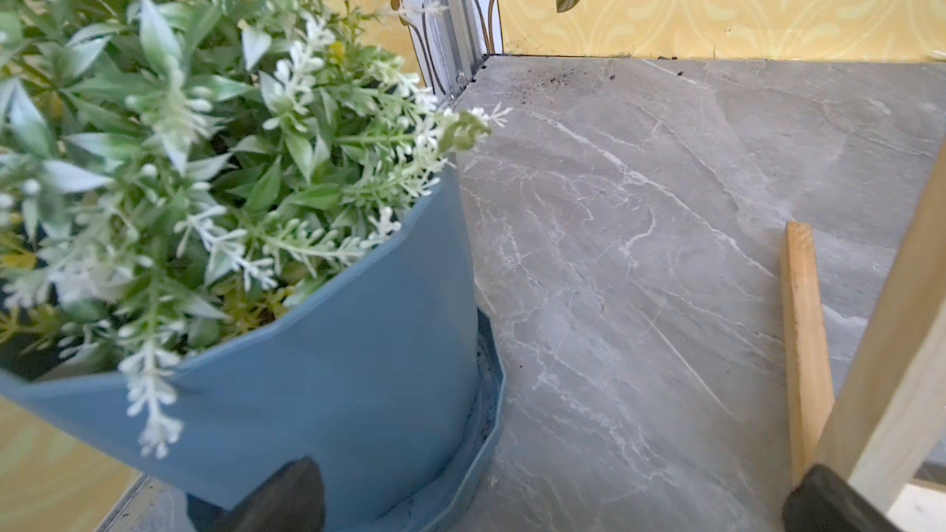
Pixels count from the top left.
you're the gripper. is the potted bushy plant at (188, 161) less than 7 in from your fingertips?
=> yes
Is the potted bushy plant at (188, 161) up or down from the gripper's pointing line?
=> up
